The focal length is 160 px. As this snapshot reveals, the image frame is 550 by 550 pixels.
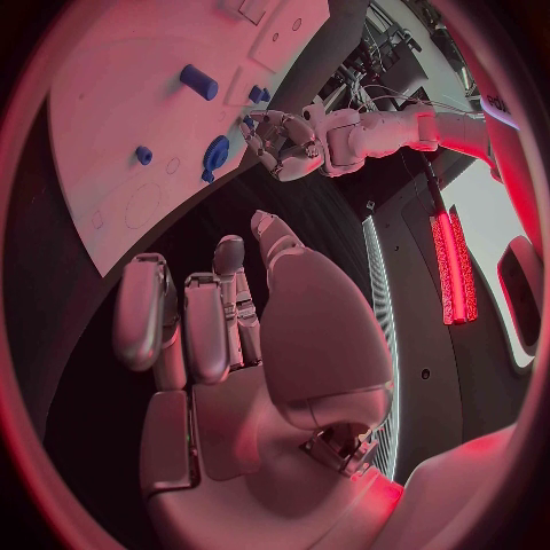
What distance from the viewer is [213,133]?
0.202 m

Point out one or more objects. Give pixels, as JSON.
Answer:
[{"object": "board", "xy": [114, 103]}]

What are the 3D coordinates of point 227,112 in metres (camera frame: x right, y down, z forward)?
(-0.070, -0.209, 0.191)

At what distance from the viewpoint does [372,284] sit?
2201mm

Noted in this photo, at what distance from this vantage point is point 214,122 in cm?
18.4

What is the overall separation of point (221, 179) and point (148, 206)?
25.9cm

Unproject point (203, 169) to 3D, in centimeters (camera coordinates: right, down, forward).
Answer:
(-12.9, -16.2, 25.2)

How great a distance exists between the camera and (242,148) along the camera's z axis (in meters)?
0.345

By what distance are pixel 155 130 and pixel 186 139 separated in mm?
59

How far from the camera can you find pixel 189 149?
18.0 cm

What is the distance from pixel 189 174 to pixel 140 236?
0.118m

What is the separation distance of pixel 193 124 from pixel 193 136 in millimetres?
20

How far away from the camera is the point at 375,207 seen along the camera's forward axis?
2.701 metres

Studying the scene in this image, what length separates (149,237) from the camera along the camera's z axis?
0.237 metres

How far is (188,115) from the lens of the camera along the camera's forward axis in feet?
0.431
